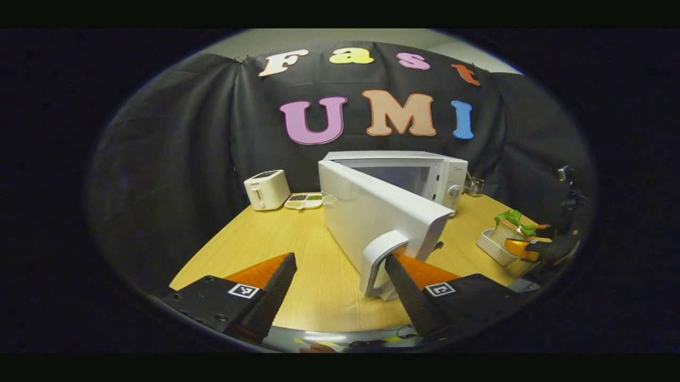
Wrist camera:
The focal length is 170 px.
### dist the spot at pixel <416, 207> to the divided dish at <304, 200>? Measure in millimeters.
624 millimeters

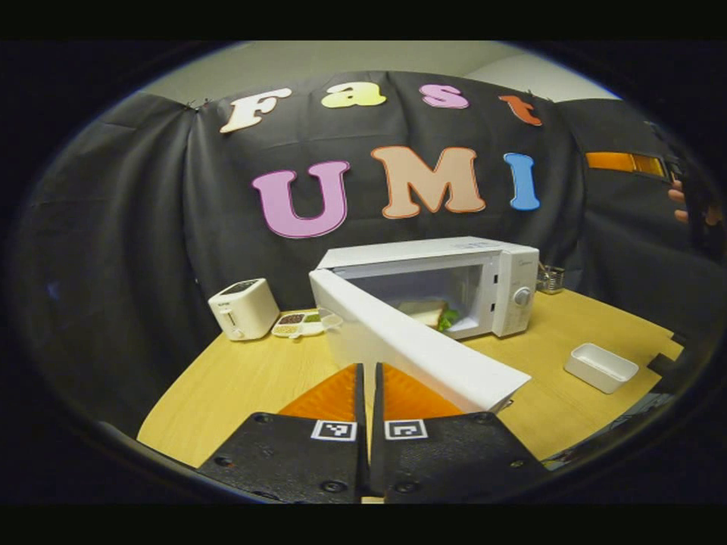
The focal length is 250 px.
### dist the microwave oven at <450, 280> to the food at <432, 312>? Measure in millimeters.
123 millimeters

